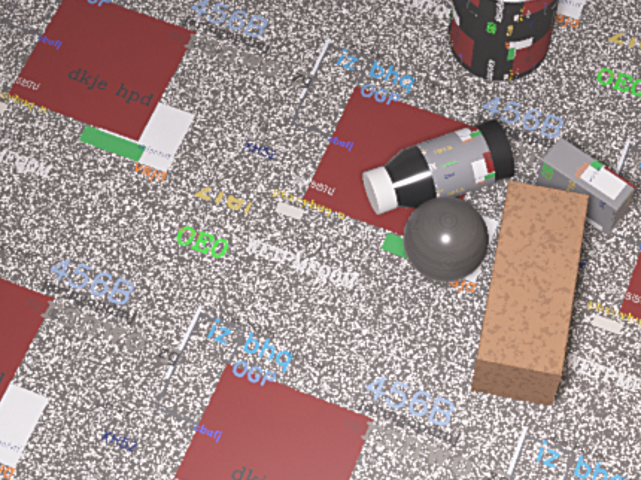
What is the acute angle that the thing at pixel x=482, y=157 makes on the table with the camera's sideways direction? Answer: 21 degrees
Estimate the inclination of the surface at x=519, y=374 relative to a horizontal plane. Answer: 89 degrees
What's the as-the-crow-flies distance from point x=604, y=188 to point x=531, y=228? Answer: 67mm
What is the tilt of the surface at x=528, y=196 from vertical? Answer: 90 degrees
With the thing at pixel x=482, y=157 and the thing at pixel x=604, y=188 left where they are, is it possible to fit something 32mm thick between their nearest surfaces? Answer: nope
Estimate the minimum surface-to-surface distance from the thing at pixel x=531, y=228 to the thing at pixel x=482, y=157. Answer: 19mm
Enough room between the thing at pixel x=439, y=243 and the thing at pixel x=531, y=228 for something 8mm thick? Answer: nope
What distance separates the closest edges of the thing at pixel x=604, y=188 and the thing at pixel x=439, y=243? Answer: 56mm
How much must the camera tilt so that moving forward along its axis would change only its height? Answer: 26 degrees
